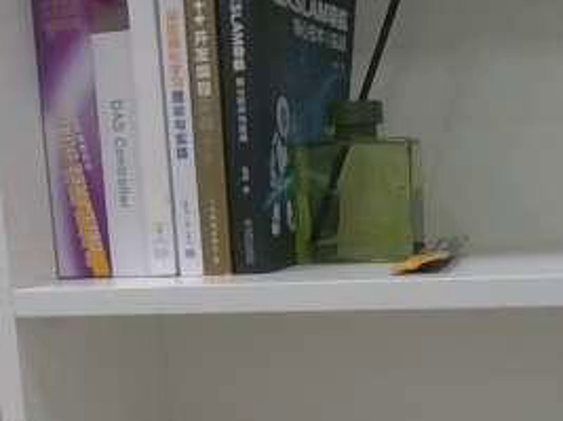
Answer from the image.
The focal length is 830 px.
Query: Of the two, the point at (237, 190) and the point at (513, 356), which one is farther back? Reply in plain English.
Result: Of the point at (237, 190) and the point at (513, 356), the more distant from the viewpoint is the point at (513, 356).
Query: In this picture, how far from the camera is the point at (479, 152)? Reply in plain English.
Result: The picture puts the point at (479, 152) at a depth of 709mm.
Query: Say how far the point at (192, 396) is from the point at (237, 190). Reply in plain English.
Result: The point at (237, 190) lies at a distance from the point at (192, 396) of about 296mm.
